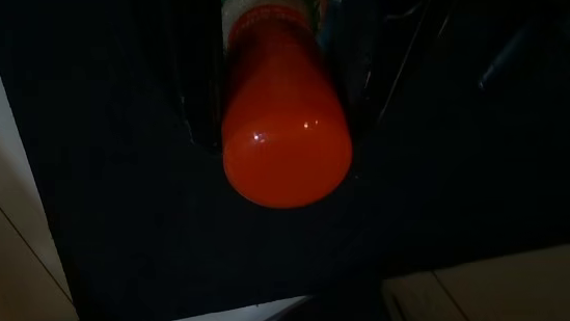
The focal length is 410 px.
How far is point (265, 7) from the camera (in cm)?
9.8
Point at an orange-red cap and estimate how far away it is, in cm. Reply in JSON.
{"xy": [285, 131], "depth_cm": 7.0}
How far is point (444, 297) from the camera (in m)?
0.621
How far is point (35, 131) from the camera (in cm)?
72.7
